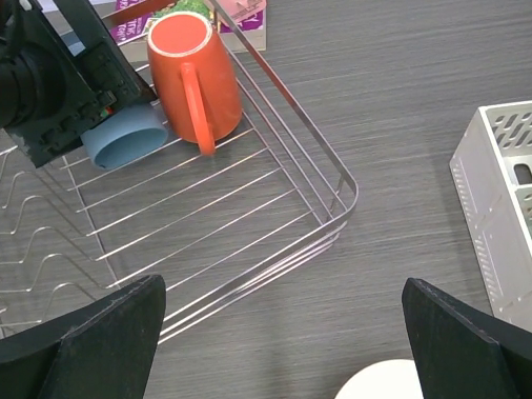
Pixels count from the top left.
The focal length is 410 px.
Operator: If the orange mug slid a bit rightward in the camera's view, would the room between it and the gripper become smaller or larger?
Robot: Smaller.
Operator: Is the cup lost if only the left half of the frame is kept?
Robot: No.
